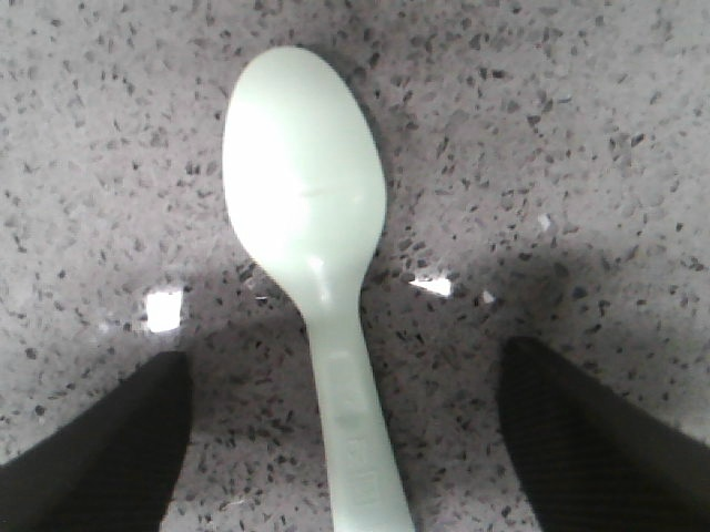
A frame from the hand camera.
**sideways offset the spoon vs gripper
Tell me briefly.**
It's 8 millimeters to the left.

**How much do I need to move up or down, in my own frame, to center the gripper on the spoon? Tell me briefly.**
That's 45 millimeters up, gripper frame.

**What's the along-axis gap between the gripper tips and the spoon? Tell me briefly.**
The spoon is 10 millimeters ahead.

